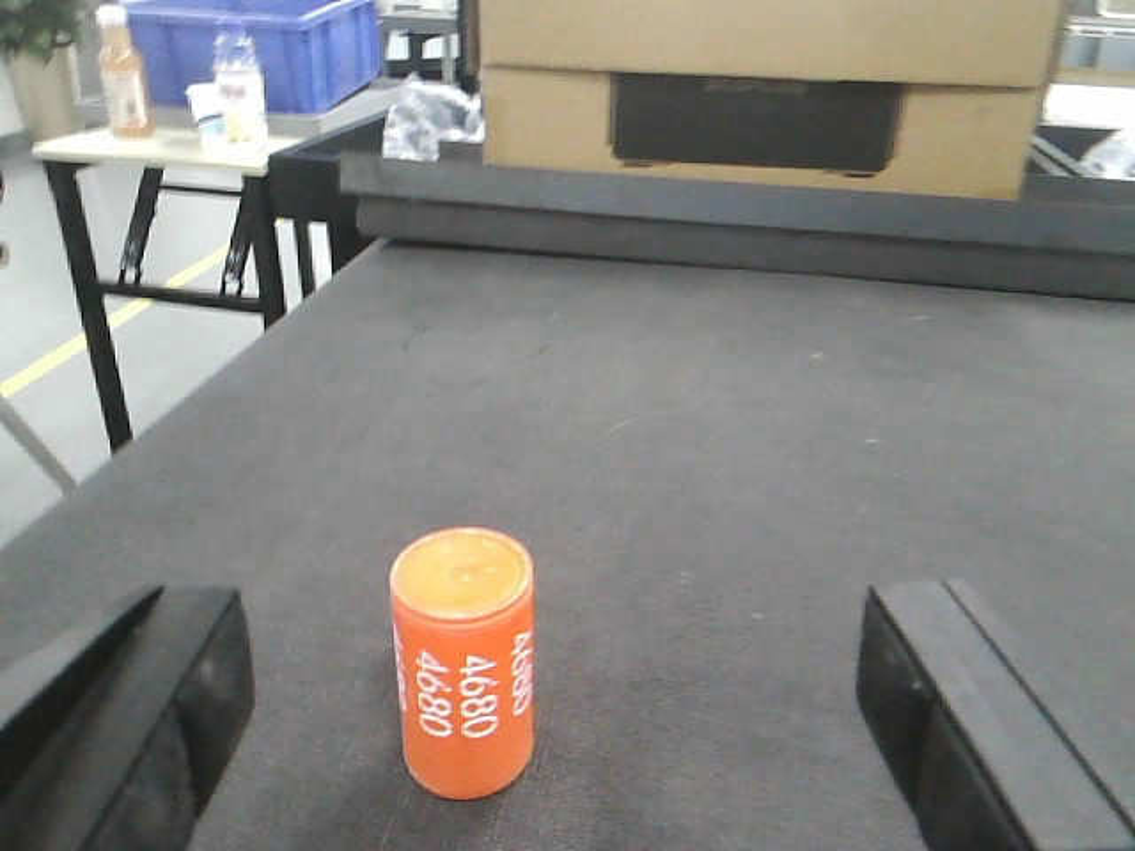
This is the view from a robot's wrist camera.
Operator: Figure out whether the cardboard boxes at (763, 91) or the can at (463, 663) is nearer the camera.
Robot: can
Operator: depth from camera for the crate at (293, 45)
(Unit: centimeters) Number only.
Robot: 138.8
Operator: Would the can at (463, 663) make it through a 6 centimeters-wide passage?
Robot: yep
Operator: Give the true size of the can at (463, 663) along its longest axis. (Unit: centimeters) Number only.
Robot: 9.0
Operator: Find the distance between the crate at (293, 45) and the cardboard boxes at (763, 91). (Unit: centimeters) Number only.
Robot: 91.7
